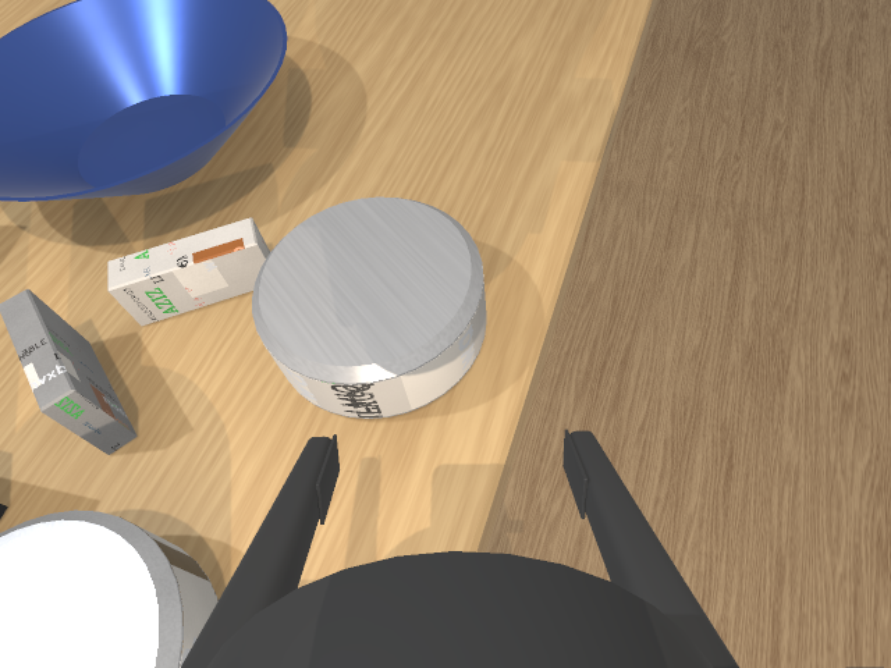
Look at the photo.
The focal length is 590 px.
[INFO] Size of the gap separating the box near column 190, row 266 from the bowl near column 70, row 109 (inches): 1.1
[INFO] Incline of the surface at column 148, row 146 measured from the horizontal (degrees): 0
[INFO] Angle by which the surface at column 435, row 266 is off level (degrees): 0
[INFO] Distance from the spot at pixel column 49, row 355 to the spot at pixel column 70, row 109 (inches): 7.7
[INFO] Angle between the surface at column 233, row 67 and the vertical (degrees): 49
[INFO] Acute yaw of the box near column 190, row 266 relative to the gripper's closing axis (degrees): 18
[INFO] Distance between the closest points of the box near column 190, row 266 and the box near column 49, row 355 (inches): 0.8
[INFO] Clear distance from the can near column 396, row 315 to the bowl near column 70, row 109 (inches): 2.2
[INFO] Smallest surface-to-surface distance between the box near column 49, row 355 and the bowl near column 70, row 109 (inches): 1.6
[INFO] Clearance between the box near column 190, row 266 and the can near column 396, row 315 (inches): 0.5
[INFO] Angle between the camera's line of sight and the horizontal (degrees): 56
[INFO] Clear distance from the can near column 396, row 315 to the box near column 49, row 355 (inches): 2.3
